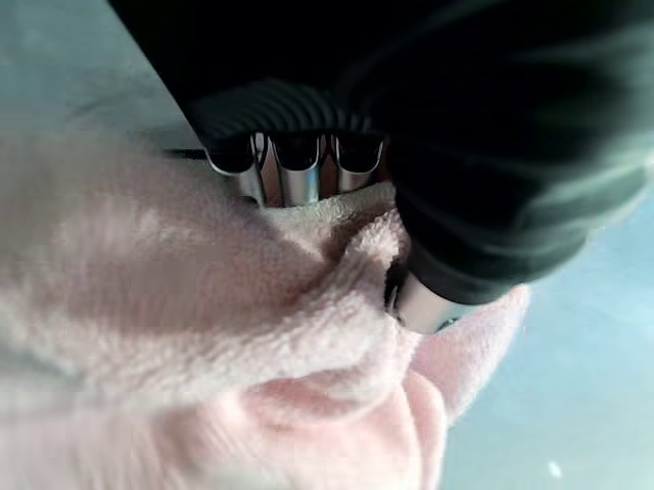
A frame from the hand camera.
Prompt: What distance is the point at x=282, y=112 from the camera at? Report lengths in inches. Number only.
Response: 3.1

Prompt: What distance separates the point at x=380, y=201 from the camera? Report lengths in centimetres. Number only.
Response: 12.2

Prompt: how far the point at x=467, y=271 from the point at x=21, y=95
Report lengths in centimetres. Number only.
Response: 29.1

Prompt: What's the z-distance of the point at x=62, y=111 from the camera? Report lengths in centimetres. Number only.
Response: 20.9

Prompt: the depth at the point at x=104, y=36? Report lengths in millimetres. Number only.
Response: 206

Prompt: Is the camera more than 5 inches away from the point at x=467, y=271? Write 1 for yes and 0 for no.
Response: 0

